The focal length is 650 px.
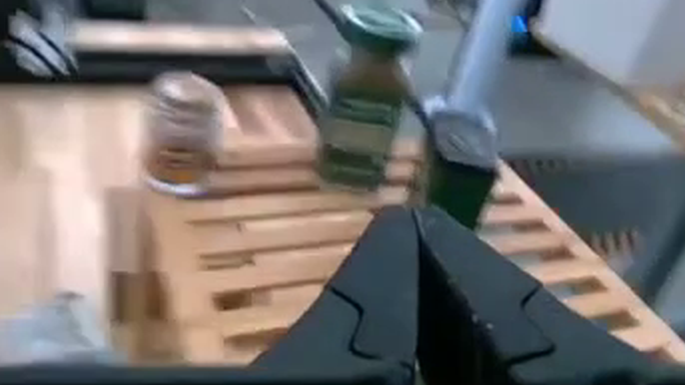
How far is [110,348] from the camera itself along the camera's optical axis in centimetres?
47.6

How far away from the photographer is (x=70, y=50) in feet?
2.676

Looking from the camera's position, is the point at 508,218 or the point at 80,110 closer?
the point at 508,218

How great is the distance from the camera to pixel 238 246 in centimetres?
34.9

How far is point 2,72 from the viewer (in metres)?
0.764

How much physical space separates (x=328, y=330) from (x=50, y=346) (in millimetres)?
441

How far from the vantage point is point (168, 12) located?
2917mm

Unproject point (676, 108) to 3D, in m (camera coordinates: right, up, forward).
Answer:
(0.577, 0.145, 1.109)

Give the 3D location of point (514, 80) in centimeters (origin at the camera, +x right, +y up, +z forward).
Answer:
(77.9, 50.9, 292.1)

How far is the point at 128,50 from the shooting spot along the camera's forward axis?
862 millimetres

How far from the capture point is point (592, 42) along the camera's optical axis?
1.196m

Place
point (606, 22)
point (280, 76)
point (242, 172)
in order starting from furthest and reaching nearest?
point (606, 22) > point (280, 76) > point (242, 172)

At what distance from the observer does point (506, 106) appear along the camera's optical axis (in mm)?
2674

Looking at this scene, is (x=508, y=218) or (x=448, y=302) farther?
(x=508, y=218)

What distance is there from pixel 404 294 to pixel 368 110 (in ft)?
1.006

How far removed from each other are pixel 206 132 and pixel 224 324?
4.53 inches

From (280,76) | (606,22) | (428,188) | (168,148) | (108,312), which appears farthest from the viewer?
(606,22)

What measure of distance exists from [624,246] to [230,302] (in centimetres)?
191.8

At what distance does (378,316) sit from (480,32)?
2528 millimetres

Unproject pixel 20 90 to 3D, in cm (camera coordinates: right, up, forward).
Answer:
(-37.7, 12.0, 75.8)

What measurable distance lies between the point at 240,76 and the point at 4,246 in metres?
0.410

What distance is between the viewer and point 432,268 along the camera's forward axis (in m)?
0.084

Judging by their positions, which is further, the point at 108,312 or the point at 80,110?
the point at 80,110
